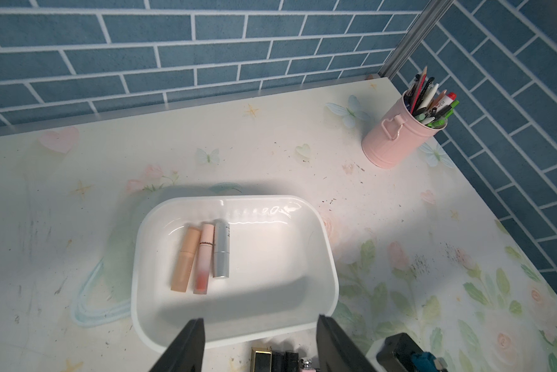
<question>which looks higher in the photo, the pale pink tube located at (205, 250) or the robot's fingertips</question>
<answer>The pale pink tube located at (205, 250).</answer>
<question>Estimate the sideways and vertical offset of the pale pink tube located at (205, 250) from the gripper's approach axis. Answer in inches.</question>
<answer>Left 3.1 in, then down 4.2 in.</answer>
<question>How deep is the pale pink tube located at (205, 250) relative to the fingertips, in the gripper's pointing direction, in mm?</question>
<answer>178 mm.</answer>
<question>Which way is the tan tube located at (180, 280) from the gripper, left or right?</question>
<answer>Left.</answer>
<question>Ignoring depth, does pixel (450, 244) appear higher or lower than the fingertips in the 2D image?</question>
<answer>Higher.</answer>
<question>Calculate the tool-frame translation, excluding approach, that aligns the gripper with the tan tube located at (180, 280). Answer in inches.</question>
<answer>Left 4.2 in, then down 5.0 in.</answer>
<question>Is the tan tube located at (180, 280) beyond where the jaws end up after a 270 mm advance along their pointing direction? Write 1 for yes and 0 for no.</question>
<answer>0</answer>
